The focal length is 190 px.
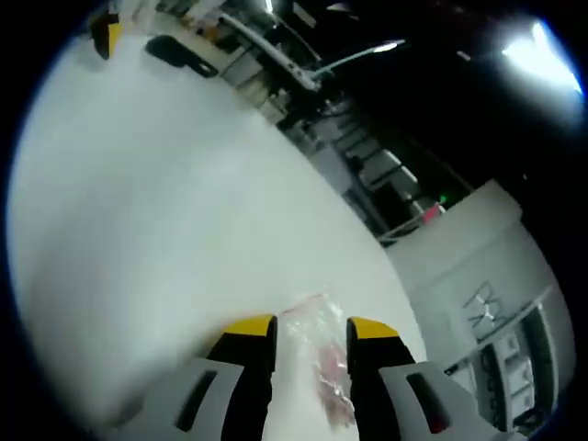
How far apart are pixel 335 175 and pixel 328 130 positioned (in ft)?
4.689

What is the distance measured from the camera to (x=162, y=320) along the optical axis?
6.7cm

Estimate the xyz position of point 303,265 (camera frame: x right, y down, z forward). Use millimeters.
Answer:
(-4, 40, 207)

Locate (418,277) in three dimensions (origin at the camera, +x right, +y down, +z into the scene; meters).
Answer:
(1.362, 0.591, 2.063)

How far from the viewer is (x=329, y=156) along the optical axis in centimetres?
237.3

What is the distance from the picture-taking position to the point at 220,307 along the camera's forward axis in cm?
10.1

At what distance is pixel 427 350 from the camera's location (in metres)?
1.647

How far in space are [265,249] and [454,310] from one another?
8.210 ft

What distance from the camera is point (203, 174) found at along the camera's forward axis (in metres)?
0.148

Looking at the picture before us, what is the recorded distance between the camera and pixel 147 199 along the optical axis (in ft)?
0.296

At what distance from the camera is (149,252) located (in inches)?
3.11

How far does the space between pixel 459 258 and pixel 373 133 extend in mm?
3427

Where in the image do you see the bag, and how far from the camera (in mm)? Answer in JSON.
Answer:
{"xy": [317, 355], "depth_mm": 142}

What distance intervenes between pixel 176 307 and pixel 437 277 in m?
2.510

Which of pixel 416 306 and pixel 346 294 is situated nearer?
pixel 346 294

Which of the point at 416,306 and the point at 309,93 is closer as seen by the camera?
the point at 309,93

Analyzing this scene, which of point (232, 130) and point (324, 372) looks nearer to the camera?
point (324, 372)

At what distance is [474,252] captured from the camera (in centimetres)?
168.7
